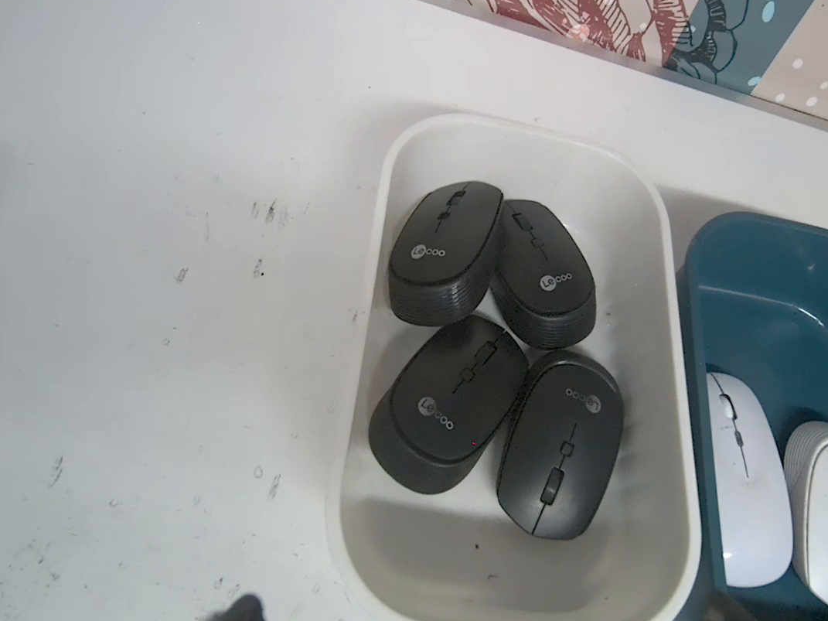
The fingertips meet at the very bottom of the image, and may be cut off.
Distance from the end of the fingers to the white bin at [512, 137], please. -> approx. 262 mm
